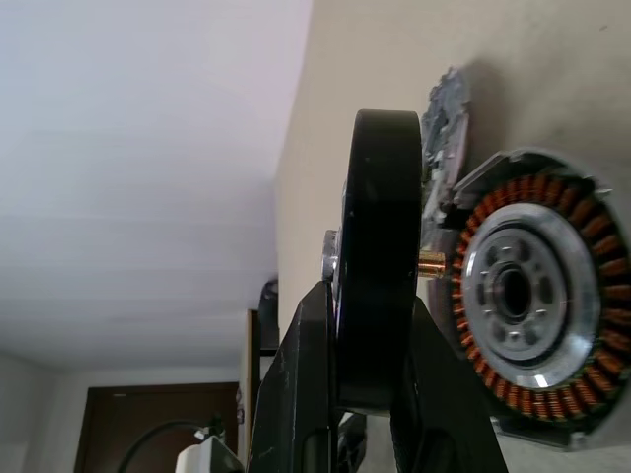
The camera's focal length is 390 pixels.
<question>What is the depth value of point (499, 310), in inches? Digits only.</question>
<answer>5.3</answer>
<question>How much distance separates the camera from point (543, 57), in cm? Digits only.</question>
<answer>15.4</answer>
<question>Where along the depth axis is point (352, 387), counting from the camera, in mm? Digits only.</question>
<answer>71</answer>
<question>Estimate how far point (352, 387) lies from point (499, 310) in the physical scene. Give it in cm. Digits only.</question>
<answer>8.5</answer>
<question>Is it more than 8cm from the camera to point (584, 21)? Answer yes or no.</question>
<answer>yes</answer>
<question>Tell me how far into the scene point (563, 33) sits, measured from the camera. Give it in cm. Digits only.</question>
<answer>14.5</answer>
